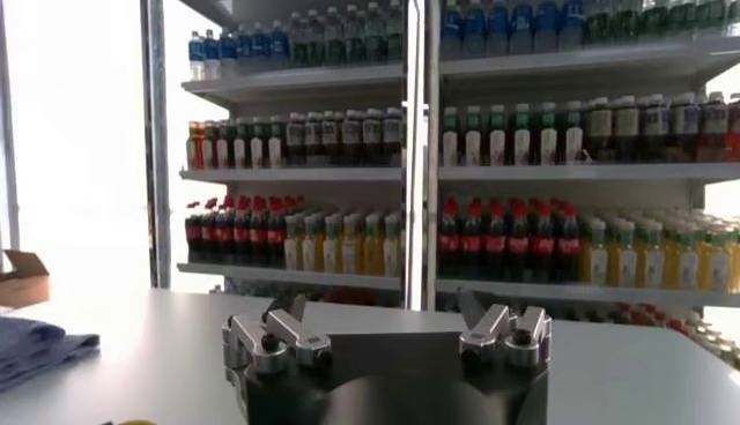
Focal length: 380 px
What distance separates the shirt near (35, 344) from the camera?
A. 28 centimetres B. 53 centimetres
-> B
The spot at (160, 132) and the spot at (451, 98): which of them is farther from the lens?
A. the spot at (160, 132) B. the spot at (451, 98)
-> A
What's the camera depth reading for the spot at (278, 52)?
A. 138 centimetres B. 81 centimetres
-> A
Which of these is closer to the viewer: the spot at (47, 348) or the spot at (659, 392)?
A. the spot at (659, 392) B. the spot at (47, 348)
-> A
I'd like the distance from the camera to the spot at (253, 276).
A. 138 centimetres B. 90 centimetres C. 59 centimetres D. 38 centimetres
-> A
What is the depth value of the spot at (490, 75)?
A. 256 centimetres B. 86 centimetres C. 124 centimetres D. 178 centimetres
-> C
